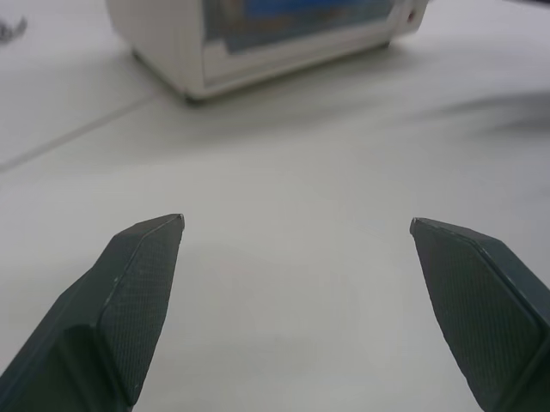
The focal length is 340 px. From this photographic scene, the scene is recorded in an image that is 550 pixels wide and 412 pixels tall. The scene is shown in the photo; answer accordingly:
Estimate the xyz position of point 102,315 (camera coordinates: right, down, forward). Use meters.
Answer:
(-0.029, 0.019, 0.057)

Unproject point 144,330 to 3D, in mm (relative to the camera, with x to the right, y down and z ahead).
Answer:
(-28, 26, 71)

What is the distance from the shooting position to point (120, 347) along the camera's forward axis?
0.06 meters

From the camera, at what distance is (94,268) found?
0.217 ft

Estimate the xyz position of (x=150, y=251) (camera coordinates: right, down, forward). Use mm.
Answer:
(-28, 10, 75)

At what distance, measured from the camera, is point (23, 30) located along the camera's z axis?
1.216 ft

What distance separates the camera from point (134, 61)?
34.5 cm

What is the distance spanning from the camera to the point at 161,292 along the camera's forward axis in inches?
3.23

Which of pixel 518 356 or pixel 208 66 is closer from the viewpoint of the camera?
pixel 518 356

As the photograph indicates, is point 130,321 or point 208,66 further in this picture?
point 208,66

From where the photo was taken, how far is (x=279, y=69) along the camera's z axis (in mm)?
305

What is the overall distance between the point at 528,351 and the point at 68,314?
80mm

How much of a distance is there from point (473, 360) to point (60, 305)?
0.08m

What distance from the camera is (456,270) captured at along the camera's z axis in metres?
0.08

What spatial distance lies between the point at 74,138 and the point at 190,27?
0.12 m

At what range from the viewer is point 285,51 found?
0.29 m

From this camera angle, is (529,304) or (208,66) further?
(208,66)

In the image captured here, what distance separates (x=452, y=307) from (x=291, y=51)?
27.2 centimetres

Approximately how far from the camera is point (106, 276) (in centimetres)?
6.4
